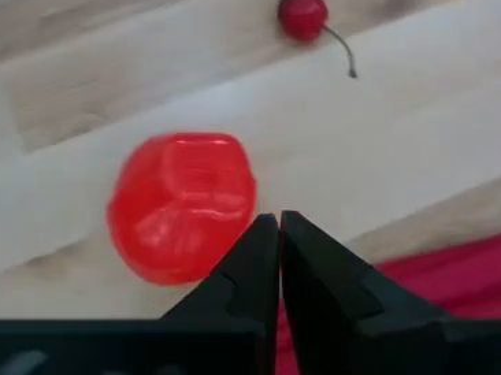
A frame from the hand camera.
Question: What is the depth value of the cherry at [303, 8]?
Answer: Maybe 19.3 centimetres.

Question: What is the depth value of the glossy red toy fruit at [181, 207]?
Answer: Maybe 14.5 centimetres.

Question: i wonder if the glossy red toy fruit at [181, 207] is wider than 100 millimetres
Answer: no

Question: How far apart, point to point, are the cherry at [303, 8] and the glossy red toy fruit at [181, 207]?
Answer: roughly 10.5 centimetres

